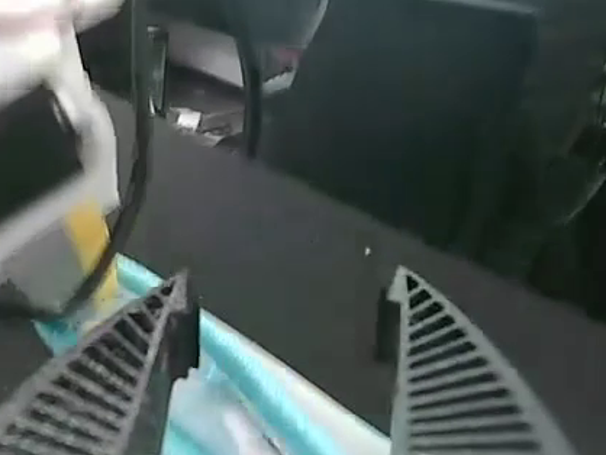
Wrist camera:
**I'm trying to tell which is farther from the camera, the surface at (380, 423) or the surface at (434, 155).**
The surface at (434, 155)

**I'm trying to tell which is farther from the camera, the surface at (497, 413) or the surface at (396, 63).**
The surface at (396, 63)

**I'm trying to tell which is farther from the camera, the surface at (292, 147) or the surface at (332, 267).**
The surface at (292, 147)

